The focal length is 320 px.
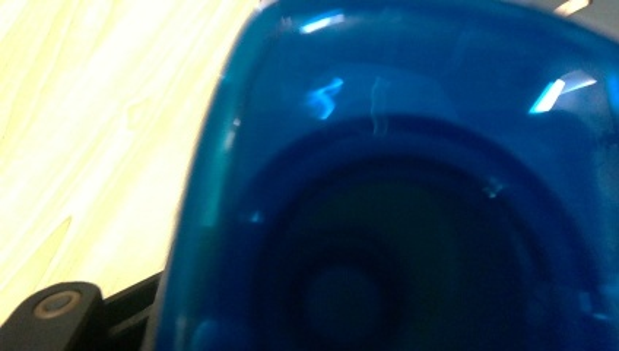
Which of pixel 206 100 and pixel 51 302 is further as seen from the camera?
pixel 206 100

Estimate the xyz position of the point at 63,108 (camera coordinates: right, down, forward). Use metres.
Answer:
(-0.155, -0.042, 0.198)

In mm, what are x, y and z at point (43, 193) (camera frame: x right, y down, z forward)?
(-164, 11, 193)

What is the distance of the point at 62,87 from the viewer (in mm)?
200

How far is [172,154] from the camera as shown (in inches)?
7.54

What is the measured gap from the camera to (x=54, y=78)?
201mm

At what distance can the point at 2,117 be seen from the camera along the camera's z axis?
0.200 m

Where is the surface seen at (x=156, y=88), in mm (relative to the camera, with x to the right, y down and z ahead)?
(-95, -54, 197)

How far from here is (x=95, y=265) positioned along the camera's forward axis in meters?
0.186

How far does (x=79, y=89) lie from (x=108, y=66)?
0.023 m

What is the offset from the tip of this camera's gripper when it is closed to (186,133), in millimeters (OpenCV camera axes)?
(-85, -33, 79)

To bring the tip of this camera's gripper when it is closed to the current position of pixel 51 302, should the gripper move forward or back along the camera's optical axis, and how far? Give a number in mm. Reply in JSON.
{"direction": "back", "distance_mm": 58}

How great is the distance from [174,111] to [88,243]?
0.094m

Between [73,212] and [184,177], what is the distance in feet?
0.233

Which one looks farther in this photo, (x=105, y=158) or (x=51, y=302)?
(x=105, y=158)

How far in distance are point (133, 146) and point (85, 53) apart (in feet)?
0.234

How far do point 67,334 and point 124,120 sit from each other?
175mm

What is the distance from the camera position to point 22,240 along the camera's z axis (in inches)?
7.49

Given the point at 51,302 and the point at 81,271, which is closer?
the point at 51,302

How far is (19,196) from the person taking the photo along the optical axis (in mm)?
193

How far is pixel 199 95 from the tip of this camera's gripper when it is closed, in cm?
12.6

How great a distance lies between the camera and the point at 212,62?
7.75 inches

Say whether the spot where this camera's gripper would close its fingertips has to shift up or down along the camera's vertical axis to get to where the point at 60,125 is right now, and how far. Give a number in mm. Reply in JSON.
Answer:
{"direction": "up", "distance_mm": 39}

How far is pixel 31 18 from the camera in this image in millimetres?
206
